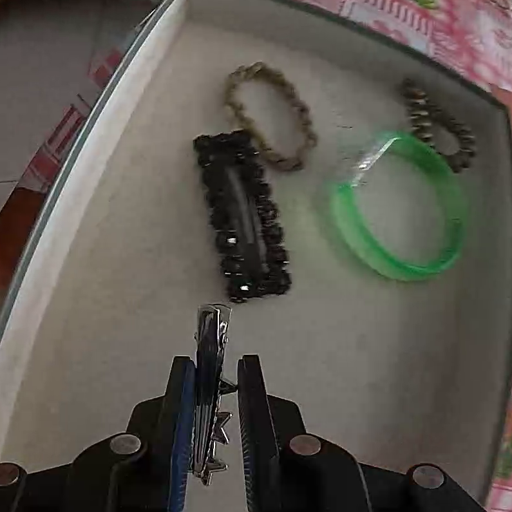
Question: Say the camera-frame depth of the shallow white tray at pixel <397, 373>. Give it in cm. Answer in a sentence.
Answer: The shallow white tray at pixel <397, 373> has a depth from the camera of 16.2 cm.

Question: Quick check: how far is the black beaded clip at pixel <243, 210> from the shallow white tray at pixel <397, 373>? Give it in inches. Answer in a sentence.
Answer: The actual distance between the black beaded clip at pixel <243, 210> and the shallow white tray at pixel <397, 373> is close to 3.9 in.

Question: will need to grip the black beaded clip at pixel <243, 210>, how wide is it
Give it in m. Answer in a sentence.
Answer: The breadth of the black beaded clip at pixel <243, 210> is about 0.029 m.

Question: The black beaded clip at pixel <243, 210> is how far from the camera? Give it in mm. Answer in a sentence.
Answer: The black beaded clip at pixel <243, 210> appears at a camera distance of 165 mm.

